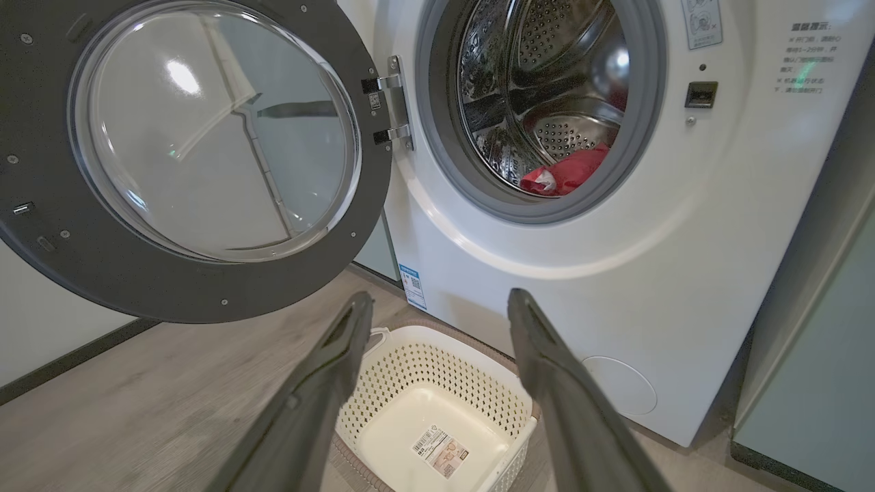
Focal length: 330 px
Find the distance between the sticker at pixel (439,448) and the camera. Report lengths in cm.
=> Its depth is about 52.6 cm.
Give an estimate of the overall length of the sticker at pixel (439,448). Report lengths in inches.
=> Best guess, 2.9 in.
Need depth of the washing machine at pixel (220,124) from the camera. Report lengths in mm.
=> Maybe 405 mm.
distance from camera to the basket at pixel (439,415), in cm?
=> About 57.9 cm.
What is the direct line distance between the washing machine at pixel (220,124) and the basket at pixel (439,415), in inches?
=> The distance is about 21.8 in.
